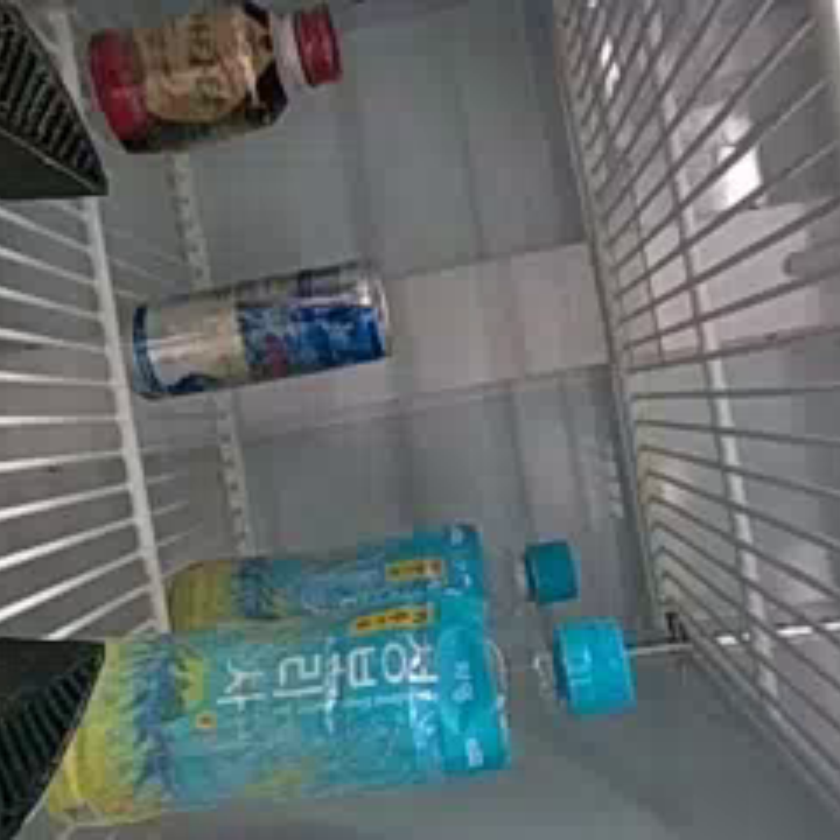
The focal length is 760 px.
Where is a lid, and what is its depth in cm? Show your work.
Position in the image: (596, 677)
Edge pixels: (587, 622), (598, 713)
Size in the image = sqrt((598 - 587)^2 + (713 - 622)^2) = 92 px
Actual size: about 2.9 cm
Distance = focal length * actual size / size in the image = 760 * 2.9 / 92 = 24.0 cm
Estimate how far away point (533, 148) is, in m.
0.537
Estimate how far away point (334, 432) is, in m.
0.555
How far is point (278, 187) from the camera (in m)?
0.559
